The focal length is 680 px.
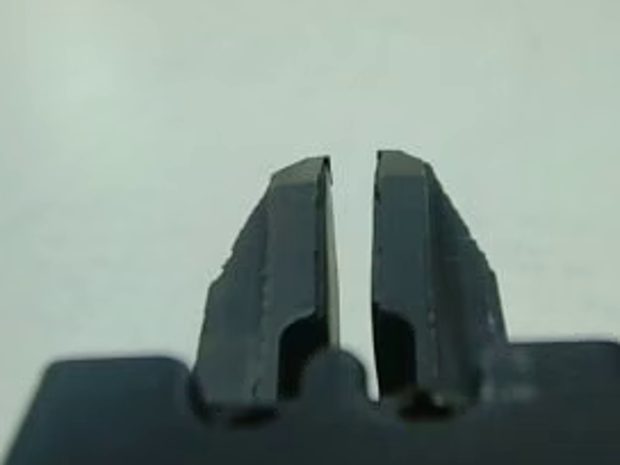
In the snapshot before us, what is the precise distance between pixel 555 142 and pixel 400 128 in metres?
0.069

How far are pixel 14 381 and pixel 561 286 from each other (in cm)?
16.9

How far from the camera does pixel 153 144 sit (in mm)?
322

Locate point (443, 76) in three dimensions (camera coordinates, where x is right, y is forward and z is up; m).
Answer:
(0.070, 0.348, 0.082)

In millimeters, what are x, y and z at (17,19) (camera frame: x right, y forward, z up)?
(-216, 509, 158)

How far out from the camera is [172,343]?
212 mm

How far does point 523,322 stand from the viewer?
0.202 meters

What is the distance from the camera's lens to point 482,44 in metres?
0.379

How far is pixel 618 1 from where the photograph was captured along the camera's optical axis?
1.342 ft

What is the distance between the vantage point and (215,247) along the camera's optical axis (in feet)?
0.820

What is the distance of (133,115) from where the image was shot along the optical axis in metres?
0.349

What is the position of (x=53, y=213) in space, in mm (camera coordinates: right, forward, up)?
(-103, 281, 8)

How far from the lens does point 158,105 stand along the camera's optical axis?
35.8 cm

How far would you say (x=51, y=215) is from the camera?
0.279 metres

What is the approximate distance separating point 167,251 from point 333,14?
0.257 metres

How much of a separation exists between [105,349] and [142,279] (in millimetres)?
33
